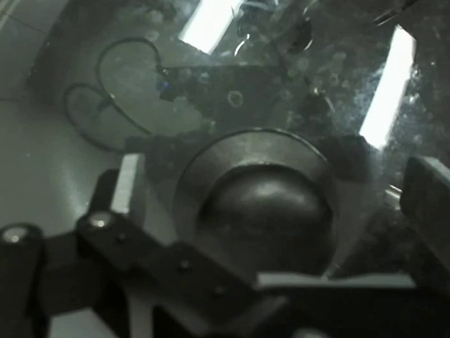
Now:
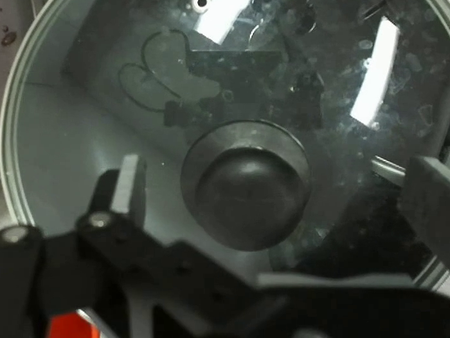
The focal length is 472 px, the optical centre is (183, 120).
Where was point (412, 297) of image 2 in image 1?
on the gripper
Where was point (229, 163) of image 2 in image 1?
[240, 185]
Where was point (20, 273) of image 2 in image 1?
on the gripper
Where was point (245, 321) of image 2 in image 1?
on the gripper
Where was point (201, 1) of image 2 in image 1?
out of view
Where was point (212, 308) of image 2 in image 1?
on the gripper
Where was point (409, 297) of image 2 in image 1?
on the gripper
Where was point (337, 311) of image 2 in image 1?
on the gripper
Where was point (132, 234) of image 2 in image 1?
on the gripper
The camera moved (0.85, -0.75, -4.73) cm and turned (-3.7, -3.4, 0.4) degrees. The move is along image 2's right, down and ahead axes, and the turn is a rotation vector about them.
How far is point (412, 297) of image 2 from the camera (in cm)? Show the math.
Same point in image 1: it moves with the camera, so can't triangulate
Depth by eye: about 9.4 cm
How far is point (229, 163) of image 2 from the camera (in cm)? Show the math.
Same point in image 1: (240, 185)
Lens distortion: small
Corrected for the turn = (240, 185) rotated by (3.7, 3.4, -0.4) degrees = (269, 154)
Shift in x = 269 - 229 = 40 px
Pixels from centre = 269 - 183 = 86 px
Depth = (focal length * move right - pixels from centre * move ahead) / shift = (472 * 0.85 - 86 * (-4.73)) / 40 = (401.2 - (-406.78)) / 40 = 807.98 / 40 = 20.2 cm
